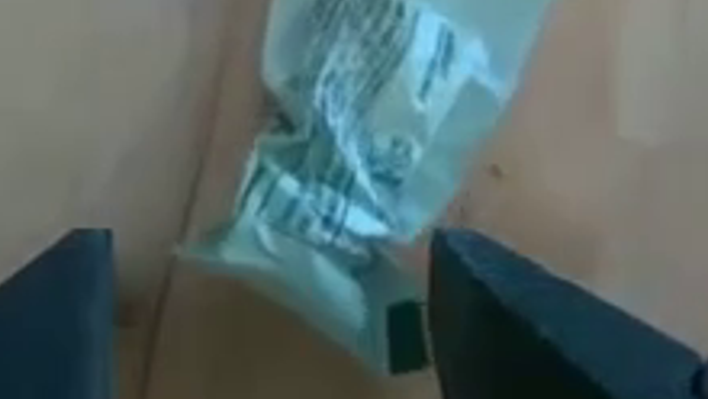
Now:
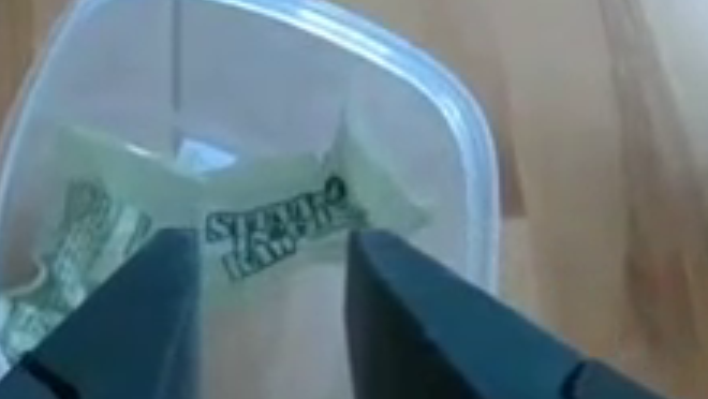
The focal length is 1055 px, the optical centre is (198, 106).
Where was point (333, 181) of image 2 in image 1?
out of view
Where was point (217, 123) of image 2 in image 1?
out of view
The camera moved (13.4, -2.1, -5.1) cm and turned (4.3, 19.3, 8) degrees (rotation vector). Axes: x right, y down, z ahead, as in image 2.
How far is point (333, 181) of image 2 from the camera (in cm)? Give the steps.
Match in image 1: out of view, so can't triangulate
Depth by eye: about 20.2 cm
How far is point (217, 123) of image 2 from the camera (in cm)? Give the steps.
Match in image 1: out of view, so can't triangulate
Depth by eye: about 22.6 cm
